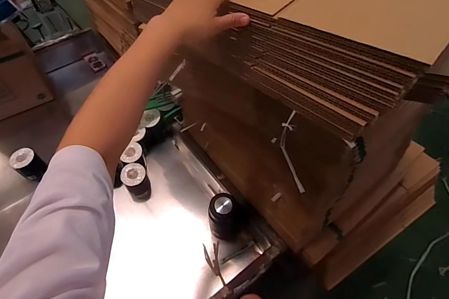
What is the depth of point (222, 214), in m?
0.859
